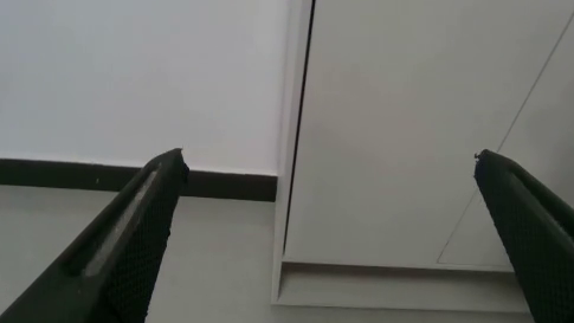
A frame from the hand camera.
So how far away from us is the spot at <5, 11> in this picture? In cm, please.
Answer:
~67.5 centimeters
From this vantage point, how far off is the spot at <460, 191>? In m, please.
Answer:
~0.548 meters
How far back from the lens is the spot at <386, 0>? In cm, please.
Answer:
~38.4 centimeters
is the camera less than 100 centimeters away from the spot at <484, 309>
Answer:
yes
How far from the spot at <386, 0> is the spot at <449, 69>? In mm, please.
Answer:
~111 millimeters
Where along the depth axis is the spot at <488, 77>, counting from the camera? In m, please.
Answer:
~0.438 meters
